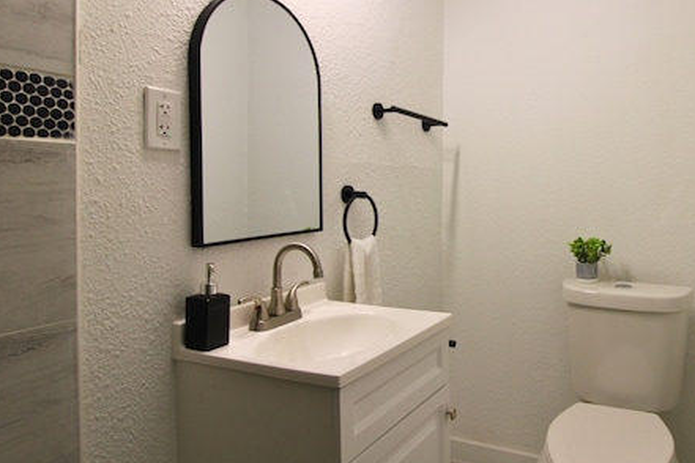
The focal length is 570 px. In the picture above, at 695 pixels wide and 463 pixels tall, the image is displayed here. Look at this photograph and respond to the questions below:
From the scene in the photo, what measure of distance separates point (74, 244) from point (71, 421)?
31 cm

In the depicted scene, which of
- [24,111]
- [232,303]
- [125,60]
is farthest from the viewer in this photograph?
[232,303]

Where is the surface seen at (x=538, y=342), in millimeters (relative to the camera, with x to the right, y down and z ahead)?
(743, 433, 2154)

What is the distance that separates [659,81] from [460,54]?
0.76 meters

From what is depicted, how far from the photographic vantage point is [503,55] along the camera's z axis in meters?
2.19

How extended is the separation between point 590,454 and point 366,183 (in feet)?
3.38

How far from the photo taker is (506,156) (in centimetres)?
219

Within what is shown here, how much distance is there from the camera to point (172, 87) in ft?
3.97

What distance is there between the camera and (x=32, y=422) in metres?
0.97

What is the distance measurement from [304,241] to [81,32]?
29.6 inches

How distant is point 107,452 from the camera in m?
1.10

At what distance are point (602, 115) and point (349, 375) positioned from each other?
1505mm

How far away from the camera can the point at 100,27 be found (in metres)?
1.08

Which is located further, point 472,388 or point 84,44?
point 472,388

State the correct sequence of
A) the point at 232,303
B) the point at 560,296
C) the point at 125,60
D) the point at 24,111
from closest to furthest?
the point at 24,111, the point at 125,60, the point at 232,303, the point at 560,296

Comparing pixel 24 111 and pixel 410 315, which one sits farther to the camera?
pixel 410 315

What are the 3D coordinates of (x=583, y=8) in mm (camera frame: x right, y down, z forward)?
(862, -811, 2035)

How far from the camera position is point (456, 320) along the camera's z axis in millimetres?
2351

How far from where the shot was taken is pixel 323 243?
1.68 metres

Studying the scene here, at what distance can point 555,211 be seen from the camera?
2.10m

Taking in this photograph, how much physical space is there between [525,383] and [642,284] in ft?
1.97

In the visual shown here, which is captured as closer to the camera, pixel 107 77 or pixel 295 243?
pixel 107 77

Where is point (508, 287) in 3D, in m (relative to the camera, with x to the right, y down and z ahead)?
(0.64, 0.22, 2.21)
